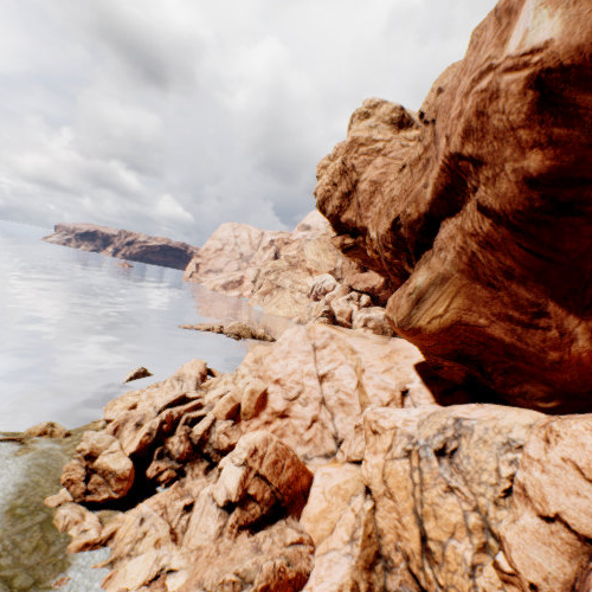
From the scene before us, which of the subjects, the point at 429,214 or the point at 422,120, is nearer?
the point at 429,214

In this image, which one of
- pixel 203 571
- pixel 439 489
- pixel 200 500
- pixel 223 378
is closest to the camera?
pixel 439 489

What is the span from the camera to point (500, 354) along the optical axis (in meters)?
12.6

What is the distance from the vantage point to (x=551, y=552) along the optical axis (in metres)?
9.85

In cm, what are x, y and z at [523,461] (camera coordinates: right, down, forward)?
(667, 488, 1121)

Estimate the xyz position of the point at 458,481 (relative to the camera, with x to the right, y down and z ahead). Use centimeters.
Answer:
(523, 600, 1217)

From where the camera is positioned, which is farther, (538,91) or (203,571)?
(203,571)

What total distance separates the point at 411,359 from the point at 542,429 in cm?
874

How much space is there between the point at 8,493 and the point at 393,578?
1735cm

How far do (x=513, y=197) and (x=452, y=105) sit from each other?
441 cm

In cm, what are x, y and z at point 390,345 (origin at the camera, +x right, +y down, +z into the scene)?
(518, 278, 2117)

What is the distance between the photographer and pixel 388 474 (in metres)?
14.1

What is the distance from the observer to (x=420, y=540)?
1253 centimetres

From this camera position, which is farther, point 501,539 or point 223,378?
point 223,378

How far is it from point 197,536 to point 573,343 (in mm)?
15321

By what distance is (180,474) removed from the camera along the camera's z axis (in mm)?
20135

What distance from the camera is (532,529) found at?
10306mm

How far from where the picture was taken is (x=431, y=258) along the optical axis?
14.0m

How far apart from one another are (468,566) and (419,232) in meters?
11.2

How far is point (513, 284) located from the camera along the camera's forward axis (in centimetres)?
1151

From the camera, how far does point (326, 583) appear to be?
13359mm

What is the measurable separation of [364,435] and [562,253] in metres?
11.4

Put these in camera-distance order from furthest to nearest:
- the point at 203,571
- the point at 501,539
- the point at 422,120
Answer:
the point at 422,120 > the point at 203,571 > the point at 501,539
